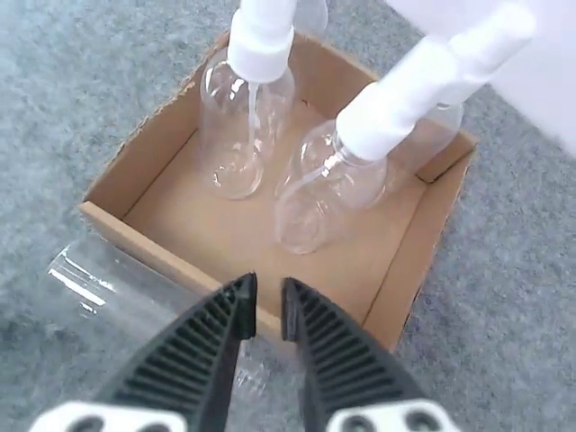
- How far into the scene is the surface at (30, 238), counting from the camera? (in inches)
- 8.6 in
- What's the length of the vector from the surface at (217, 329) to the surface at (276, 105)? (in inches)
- 4.2 in
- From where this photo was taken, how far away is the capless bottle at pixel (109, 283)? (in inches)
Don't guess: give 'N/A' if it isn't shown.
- 8.6 in
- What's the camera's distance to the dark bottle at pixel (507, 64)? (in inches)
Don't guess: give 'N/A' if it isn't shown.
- N/A
